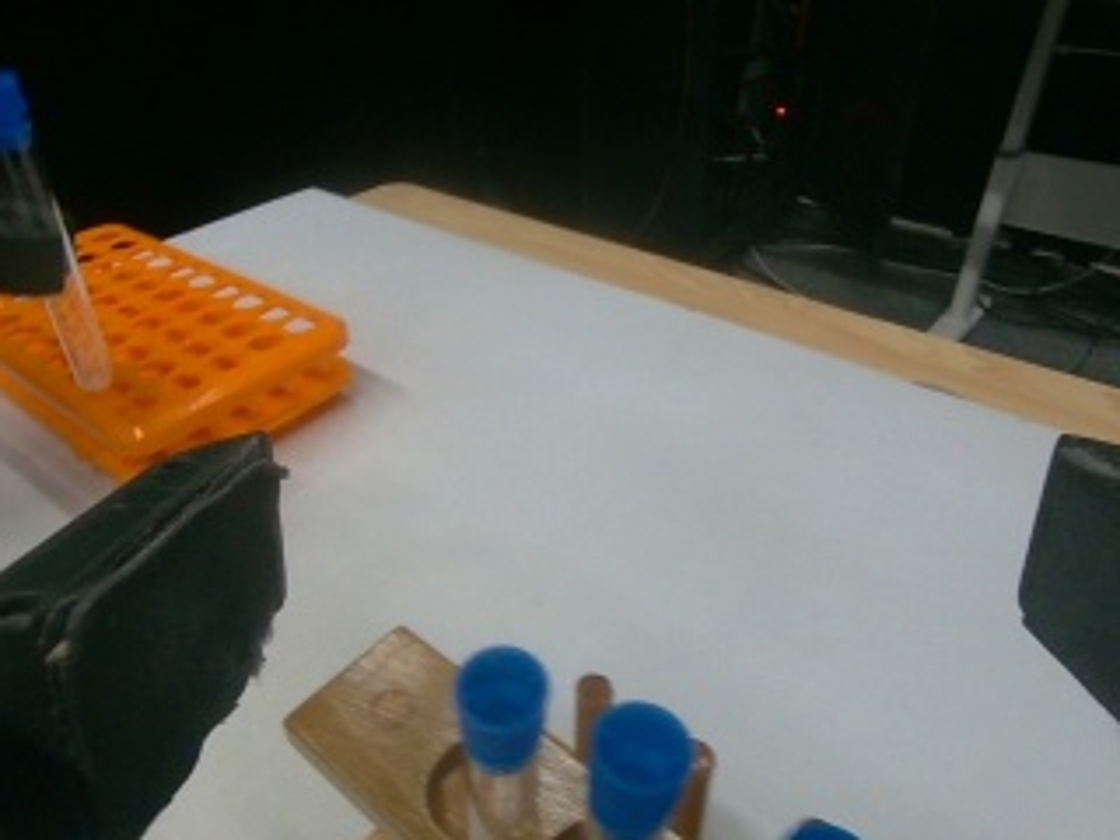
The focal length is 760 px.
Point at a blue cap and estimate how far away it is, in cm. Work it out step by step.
Location: (498, 680)
Endpoints: (502, 645), (502, 771)
Size in the image = 771 − 645 = 126 px
Actual size ≈ 2.1 cm
Distance = focal length × actual size ÷ size in the image = 760 × 2.1 ÷ 126 = 12.7 cm
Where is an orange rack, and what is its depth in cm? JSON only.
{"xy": [225, 351], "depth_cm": 37.1}
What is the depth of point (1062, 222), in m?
1.51
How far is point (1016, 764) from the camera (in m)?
0.24
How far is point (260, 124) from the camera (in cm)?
133.8
